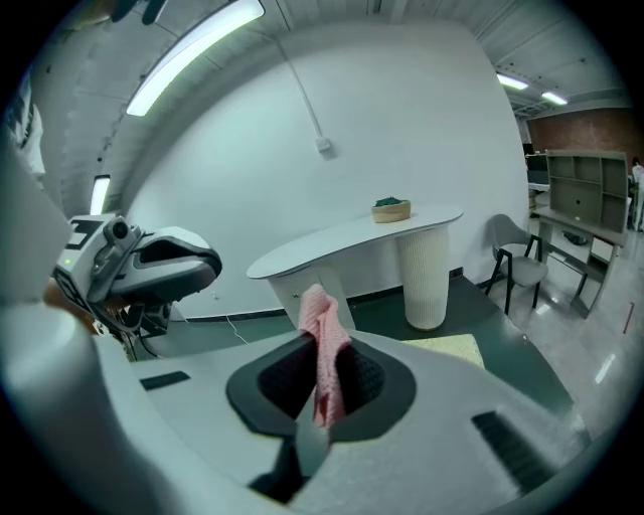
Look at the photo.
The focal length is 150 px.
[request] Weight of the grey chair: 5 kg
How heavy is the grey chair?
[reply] The grey chair weighs 5 kg.
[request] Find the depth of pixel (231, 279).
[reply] 149.6 cm
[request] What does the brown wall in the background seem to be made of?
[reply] It seems to be made of brick.
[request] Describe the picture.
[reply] A wide-angle view from a robot's gripper shows it holding a pink cloth in a white-walled room, with a curved white table, a basket on top, a grey chair and a shelved desk.
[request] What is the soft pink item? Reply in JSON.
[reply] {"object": "cloth"}
